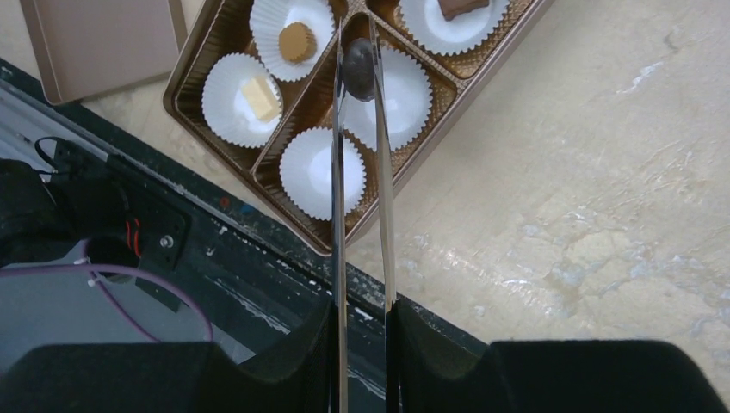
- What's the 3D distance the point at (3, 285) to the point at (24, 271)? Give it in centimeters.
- 30.7 cm
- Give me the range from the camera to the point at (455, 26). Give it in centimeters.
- 27.2 cm
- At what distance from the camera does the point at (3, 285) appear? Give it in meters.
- 0.532 m
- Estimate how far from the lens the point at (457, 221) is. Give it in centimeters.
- 30.7 cm
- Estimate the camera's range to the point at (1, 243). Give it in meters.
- 0.290 m
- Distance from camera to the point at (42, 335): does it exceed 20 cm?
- yep
